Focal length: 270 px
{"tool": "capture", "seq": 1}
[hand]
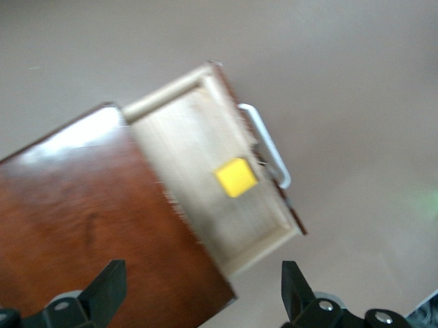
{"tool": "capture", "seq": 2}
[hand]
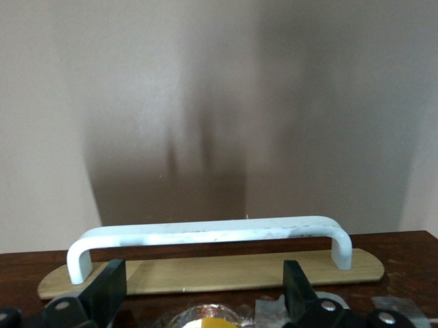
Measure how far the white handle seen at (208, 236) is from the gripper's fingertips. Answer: 2.5 cm
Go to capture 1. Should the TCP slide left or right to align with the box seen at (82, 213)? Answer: left
